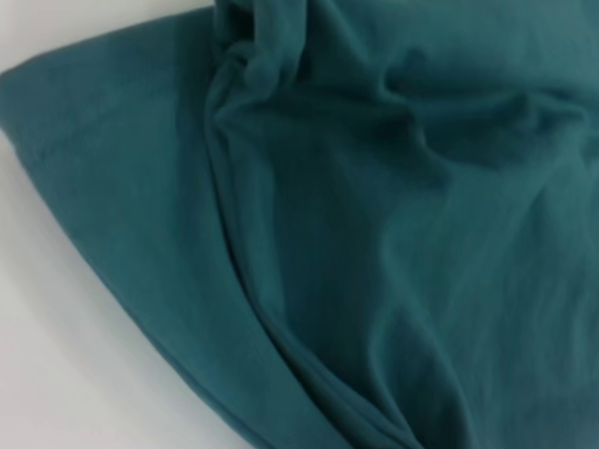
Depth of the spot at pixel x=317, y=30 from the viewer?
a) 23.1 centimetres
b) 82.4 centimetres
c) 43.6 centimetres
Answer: a
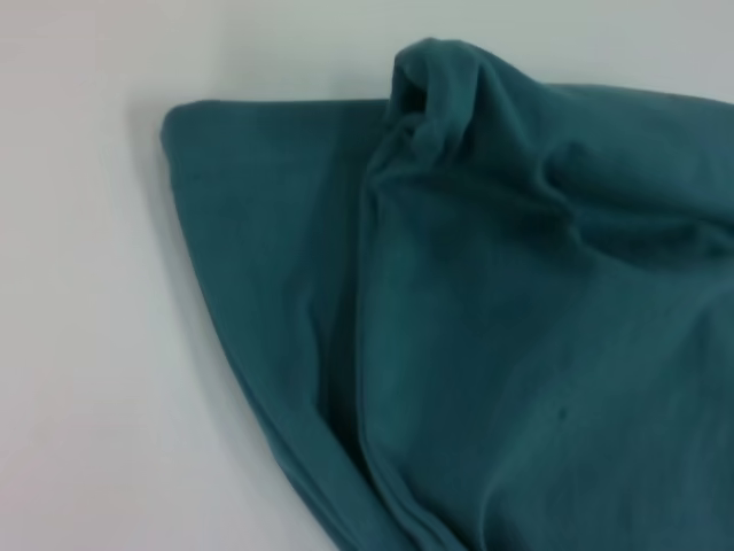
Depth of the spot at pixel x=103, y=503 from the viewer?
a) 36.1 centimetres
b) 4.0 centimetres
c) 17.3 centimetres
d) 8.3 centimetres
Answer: c
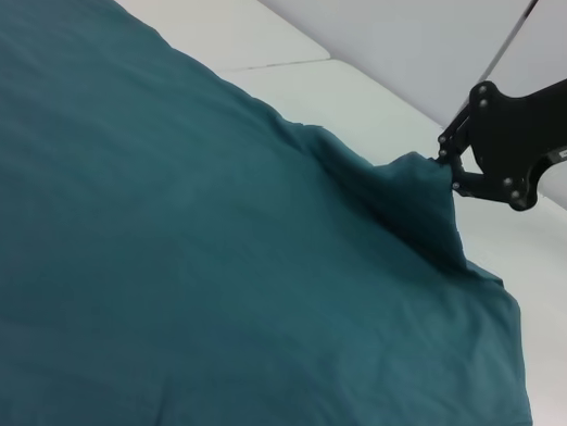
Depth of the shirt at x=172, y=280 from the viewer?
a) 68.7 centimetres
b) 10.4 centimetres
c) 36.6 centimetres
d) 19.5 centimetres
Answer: c
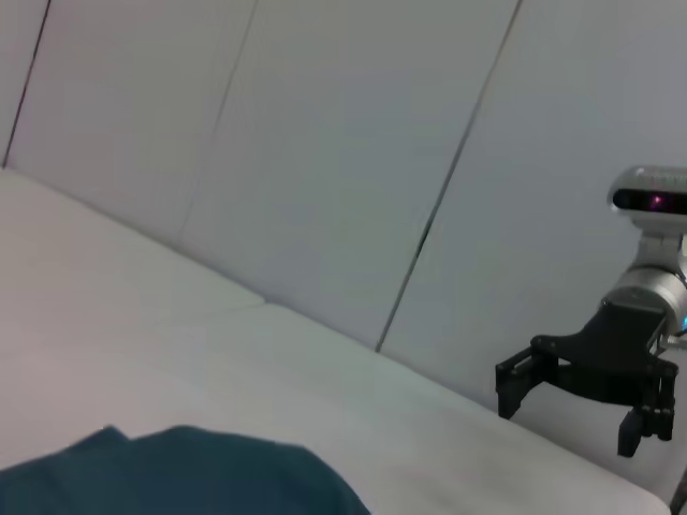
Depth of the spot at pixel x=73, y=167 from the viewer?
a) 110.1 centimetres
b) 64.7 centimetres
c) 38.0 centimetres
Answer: a
